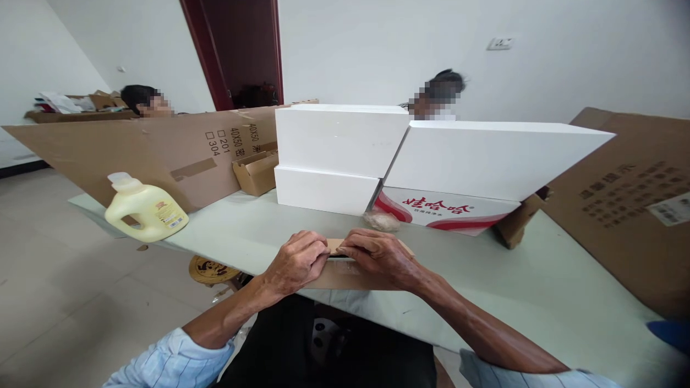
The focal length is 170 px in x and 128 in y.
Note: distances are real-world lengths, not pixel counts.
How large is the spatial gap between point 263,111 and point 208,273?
0.901 metres

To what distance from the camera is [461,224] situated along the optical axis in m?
0.685

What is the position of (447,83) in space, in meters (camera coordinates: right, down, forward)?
(0.531, -0.799, 1.141)

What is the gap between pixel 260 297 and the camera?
224 millimetres

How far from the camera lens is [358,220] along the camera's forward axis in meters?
0.677

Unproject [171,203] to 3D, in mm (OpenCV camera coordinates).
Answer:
(-540, 41, 427)

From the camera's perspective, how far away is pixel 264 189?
28.22 inches

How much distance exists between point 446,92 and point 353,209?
108.2 centimetres

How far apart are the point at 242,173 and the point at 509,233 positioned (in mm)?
934

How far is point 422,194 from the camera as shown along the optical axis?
617mm

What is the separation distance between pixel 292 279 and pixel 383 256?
13.4 cm

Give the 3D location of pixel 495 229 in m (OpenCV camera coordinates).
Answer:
(0.488, 0.158, 0.741)

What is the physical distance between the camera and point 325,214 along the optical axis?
0.683 metres

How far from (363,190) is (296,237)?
37.6 cm

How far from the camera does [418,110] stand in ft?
4.315

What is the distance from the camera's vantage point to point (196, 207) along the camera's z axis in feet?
1.805

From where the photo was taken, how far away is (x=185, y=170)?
464mm

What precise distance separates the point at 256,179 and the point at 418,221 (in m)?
0.655
